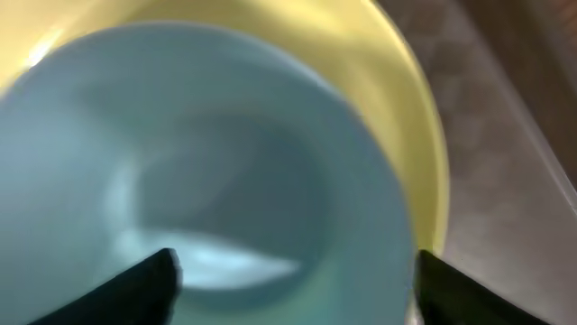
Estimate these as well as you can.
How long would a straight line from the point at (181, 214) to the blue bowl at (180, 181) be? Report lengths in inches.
around 0.5 inches
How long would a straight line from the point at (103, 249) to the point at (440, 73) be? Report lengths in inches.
around 6.0 inches
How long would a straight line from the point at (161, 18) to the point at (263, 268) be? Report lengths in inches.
around 4.3 inches
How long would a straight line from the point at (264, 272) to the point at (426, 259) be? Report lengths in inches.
around 2.6 inches
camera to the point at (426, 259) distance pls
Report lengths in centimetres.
around 8.4 centimetres
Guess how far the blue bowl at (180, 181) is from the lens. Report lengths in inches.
around 4.6 inches
